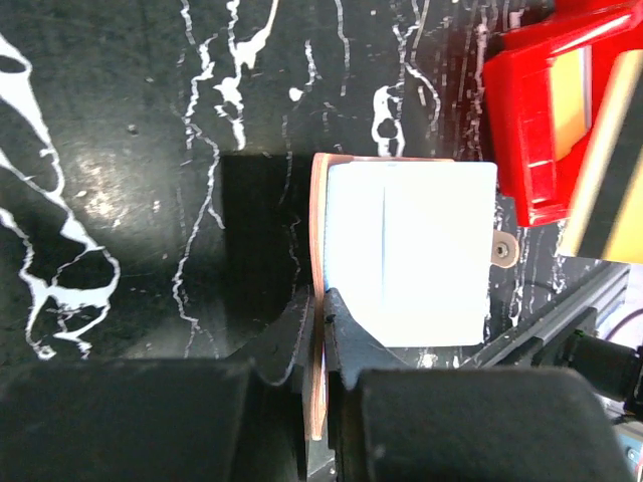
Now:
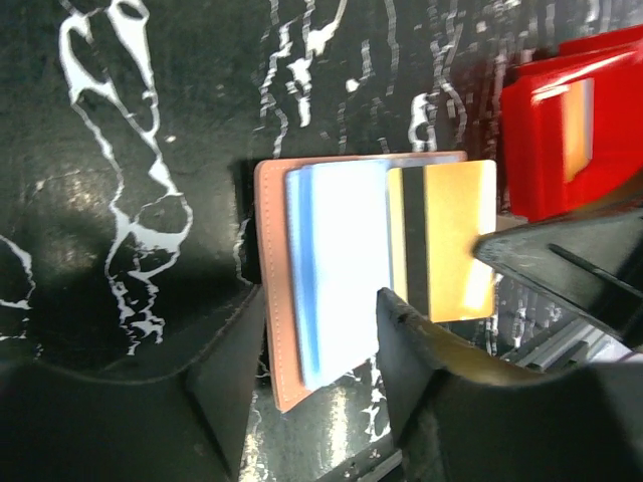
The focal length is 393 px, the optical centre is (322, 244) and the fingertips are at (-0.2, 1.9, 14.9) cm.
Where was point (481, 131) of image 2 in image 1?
[460, 113]
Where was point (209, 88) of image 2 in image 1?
[120, 131]
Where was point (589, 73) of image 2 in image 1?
[579, 44]
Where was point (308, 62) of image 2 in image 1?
[238, 80]
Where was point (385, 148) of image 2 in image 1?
[342, 154]
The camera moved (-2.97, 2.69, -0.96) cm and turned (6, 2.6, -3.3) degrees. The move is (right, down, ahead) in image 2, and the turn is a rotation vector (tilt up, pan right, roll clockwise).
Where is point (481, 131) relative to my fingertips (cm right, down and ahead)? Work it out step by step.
In image 1: (460, 113)
Lens distortion: small
Corrected for the turn = (460, 113) rotated by (-6, -2.6, 3.3) degrees = (443, 166)
Shift in x = 443 - 481 = -38 px
Pixels from centre = 443 - 322 = 121 px
Depth = (focal length * move right - pixels from centre * move ahead) / shift = (393 * (-2.97) - 121 * (-0.96)) / (-38) = (-1167.21 - (-116.16)) / (-38) = -1051.05 / (-38) = 27.7 cm
Right of the camera ~ 11.2 cm
Down from the camera ~ -8.1 cm
From the fingertips = (right, down, depth) - fingertips = (11.2, -8.1, 27.7) - (-0.2, 1.9, 14.9) = (11.4, -10.0, 12.8) cm
Is that point where the fingertips would close? no
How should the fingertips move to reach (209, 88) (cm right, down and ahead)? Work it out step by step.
In image 1: (120, 131)
Lens distortion: small
Corrected for the turn = (120, 131) rotated by (-6, -2.6, 3.3) degrees = (108, 160)
Shift in x = 108 - 209 = -101 px
Pixels from centre = 108 - 322 = -214 px
Depth = (focal length * move right - pixels from centre * move ahead) / shift = (393 * (-2.97) - (-214) * (-0.96)) / (-101) = (-1167.21 - 205.44) / (-101) = -1372.65 / (-101) = 13.6 cm
Right of the camera = (x - centre x) * depth / focal length = (209 - 322) * 13.6 / 393 = -3.9 cm
Down from the camera = (y - centre y) * depth / focal length = (88 - 244) * 13.6 / 393 = -5.4 cm
From the fingertips = (right, down, depth) - fingertips = (-3.9, -5.4, 13.6) - (-0.2, 1.9, 14.9) = (-3.7, -7.3, -1.3) cm
Is that point where the fingertips would close? no
